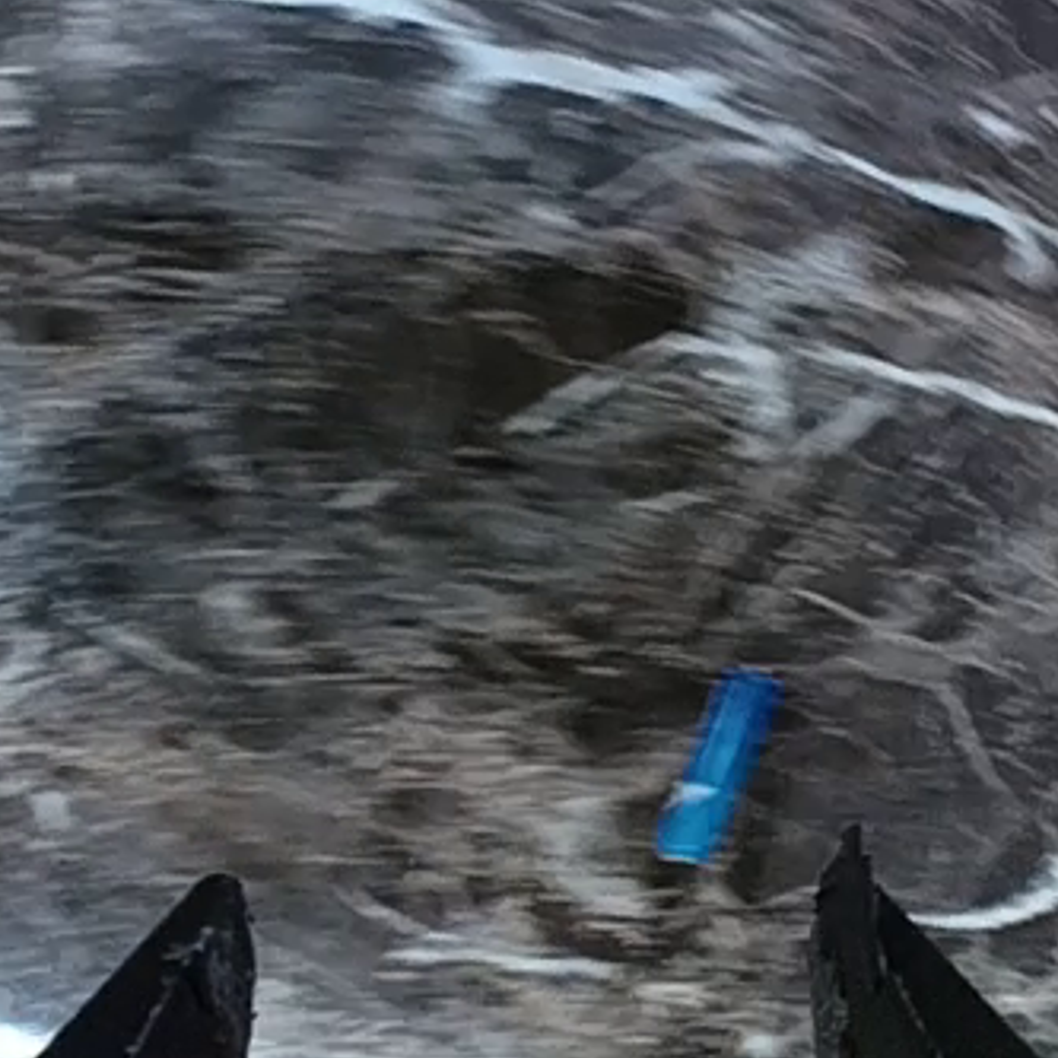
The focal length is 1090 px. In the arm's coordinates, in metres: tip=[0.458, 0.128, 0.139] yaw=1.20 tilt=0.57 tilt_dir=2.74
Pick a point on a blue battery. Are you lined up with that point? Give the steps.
Blue battery: at (741, 700)
Going straight down, the gripper lands at: (521, 707)
Offset right in the picture ≈ 0.045 m
Offset up in the picture ≈ 0.001 m
Picture right, in the arm's axes = (cos(yaw), sin(yaw)) = (cos(1.20), sin(1.20)) = (0.362, 0.932)
Picture up, in the arm's axes = (-sin(yaw), cos(yaw)) = (-0.932, 0.362)
Move = offset right × picture right + offset up × picture up = 0.045 × (0.362, 0.932) + 0.001 × (-0.932, 0.362) = (0.015, 0.042) m
Goal = tip + move = (0.458, 0.128) + (0.015, 0.042) = (0.473, 0.170) m
Distance to move = √(0.015² + 0.042²) = 0.045 m
Lined up (within 0.02 m)? 0.045 ≥ 0.02, so no
